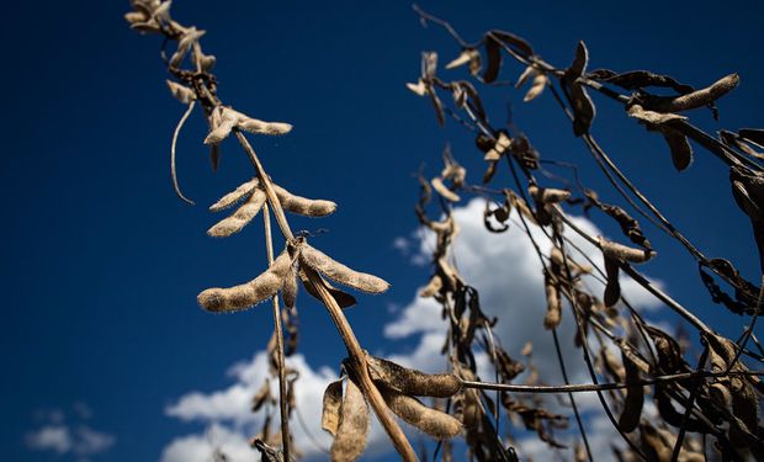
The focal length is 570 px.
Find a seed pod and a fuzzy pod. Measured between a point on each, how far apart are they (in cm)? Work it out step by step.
Seed pod: pixel (413, 380), depth ~ 26.1 cm
Fuzzy pod: pixel (248, 288), depth ~ 28.3 cm
Gap across the image ~ 9.0 cm
Depth gap = 28.3 - 26.1 = 2.2 cm
Distance = sqrt(gap across the image**2 + depth gap**2) = sqrt(9.0**2 + 2.2**2) = 9.3 cm
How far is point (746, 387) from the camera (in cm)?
37.5
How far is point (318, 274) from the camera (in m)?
0.295
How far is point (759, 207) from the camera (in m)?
0.350
